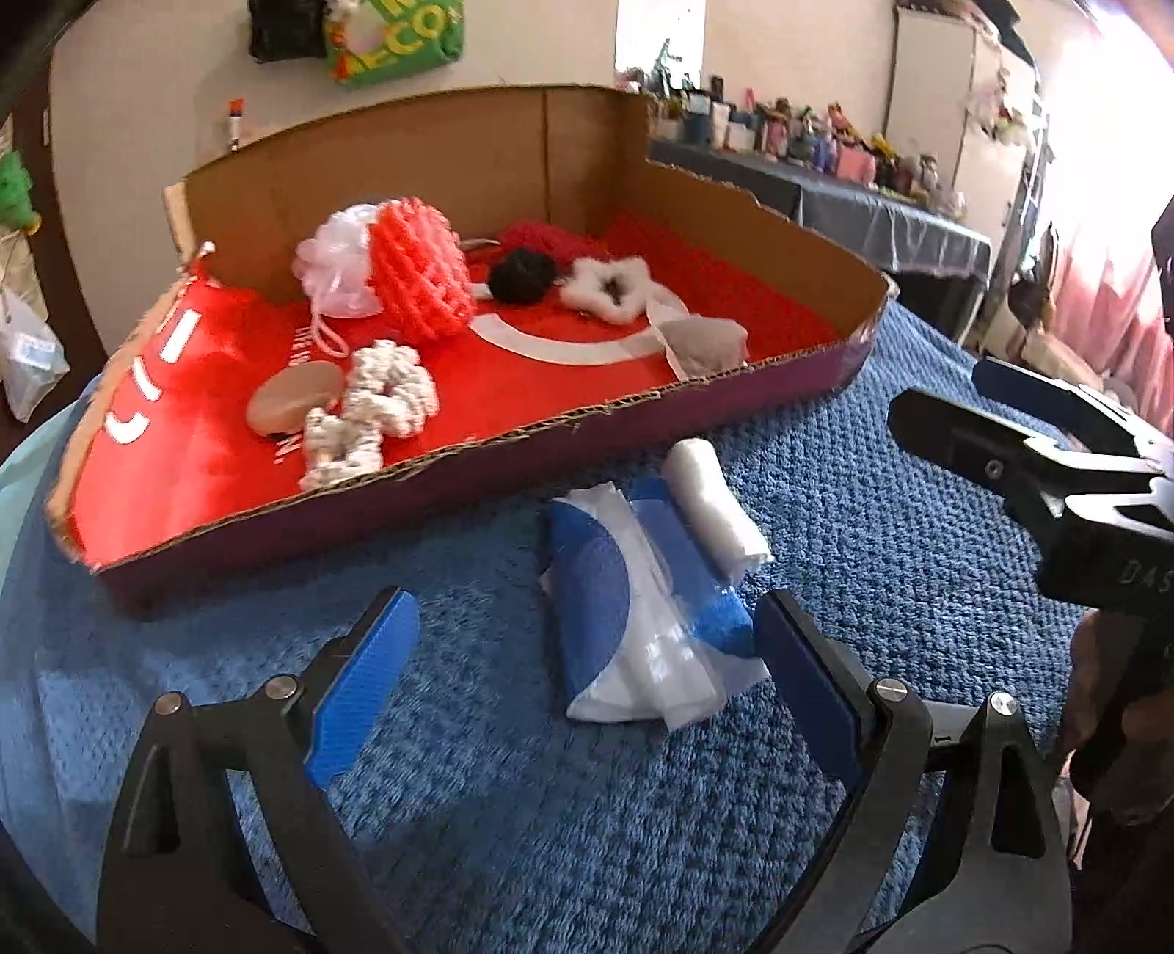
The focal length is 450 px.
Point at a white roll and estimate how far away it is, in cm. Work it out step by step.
Position in the image: (715, 505)
Edges: (687, 525), (734, 498)
Span in the image = sqrt((734 - 687)^2 + (525 - 498)^2) = 54 px
Physical span ≈ 1.7 cm
Distance = focal length * physical span / span in the image = 450 * 1.7 / 54 = 14.2 cm
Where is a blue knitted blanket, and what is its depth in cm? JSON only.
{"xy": [845, 514], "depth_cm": 16.1}
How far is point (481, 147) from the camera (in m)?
0.272
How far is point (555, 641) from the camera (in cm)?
12.7
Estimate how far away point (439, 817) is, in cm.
8.8
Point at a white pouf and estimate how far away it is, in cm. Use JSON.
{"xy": [338, 256], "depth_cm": 22.4}
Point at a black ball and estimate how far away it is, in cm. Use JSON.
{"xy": [520, 274], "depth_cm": 24.8}
